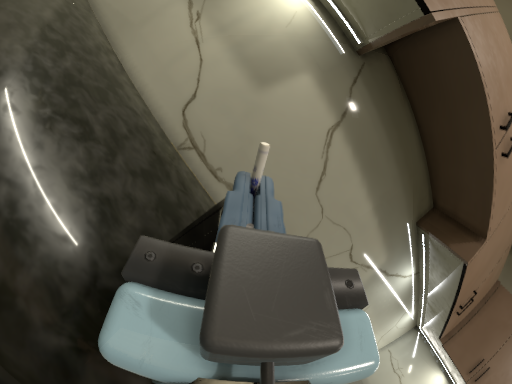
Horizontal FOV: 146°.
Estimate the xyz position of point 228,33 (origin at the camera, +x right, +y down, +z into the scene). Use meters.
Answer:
(-0.076, -0.441, 0.432)

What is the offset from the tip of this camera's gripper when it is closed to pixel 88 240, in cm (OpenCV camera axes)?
(-18.0, 5.6, 0.2)

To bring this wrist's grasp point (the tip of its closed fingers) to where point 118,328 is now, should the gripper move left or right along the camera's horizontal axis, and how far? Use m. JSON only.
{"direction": "left", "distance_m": 0.035}

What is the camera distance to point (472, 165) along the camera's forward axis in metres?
0.343

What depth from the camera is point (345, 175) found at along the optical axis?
1.912 feet

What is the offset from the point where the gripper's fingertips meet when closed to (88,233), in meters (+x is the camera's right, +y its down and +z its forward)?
(-0.183, 0.049, 0.007)

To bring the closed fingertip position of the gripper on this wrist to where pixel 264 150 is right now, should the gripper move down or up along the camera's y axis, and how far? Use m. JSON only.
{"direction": "up", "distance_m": 0.024}

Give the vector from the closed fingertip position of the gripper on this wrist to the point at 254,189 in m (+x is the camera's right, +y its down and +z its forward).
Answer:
(0.002, 0.001, -0.017)

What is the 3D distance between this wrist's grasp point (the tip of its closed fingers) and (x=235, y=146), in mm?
406

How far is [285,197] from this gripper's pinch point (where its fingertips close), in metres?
0.449

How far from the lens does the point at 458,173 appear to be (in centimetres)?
42.1

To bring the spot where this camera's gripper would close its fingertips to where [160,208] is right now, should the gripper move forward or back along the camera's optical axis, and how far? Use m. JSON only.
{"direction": "forward", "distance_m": 0.170}

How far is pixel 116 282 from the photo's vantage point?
167mm

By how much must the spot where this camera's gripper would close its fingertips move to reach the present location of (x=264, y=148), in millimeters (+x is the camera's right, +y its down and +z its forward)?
(9, -25, -34)

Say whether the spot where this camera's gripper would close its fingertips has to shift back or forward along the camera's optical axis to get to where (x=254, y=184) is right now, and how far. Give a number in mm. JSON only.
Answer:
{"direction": "back", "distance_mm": 19}

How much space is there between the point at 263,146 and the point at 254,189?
3.2cm

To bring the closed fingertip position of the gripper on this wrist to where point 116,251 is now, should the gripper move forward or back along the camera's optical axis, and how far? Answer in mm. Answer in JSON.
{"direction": "forward", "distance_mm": 34}

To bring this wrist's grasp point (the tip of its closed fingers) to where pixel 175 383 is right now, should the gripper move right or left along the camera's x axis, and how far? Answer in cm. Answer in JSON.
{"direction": "left", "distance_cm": 1.8}
